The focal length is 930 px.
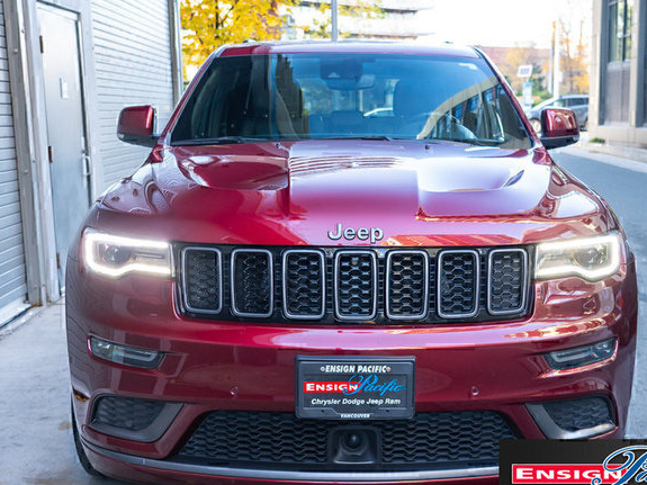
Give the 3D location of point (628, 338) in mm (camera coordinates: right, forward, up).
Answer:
(1066, 3229, -334)

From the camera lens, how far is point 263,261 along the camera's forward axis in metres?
3.05

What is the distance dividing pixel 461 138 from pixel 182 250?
1.74 m

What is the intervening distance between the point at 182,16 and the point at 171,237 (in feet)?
48.5

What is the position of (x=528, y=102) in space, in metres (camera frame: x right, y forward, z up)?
(9.65, 43.88, 6.58)

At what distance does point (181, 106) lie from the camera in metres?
4.67

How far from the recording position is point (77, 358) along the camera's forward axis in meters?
3.29

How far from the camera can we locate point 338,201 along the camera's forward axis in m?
3.11

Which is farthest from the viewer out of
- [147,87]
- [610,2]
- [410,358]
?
[610,2]

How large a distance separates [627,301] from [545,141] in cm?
178

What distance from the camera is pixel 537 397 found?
9.87ft

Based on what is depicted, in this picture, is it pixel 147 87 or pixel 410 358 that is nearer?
pixel 410 358

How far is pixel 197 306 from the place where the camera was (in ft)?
10.1

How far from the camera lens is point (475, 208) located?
3.12m

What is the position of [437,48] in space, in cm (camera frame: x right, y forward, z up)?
(60, 495, 102)

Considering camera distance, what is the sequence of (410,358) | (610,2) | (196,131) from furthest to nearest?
(610,2) > (196,131) > (410,358)

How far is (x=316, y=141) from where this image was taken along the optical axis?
163 inches

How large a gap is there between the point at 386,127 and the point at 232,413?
1.83 meters

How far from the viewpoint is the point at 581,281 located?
10.2 ft

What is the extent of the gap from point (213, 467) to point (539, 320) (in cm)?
117

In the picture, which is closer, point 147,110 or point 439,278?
point 439,278

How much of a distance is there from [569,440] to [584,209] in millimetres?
808

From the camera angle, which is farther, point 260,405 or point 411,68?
point 411,68
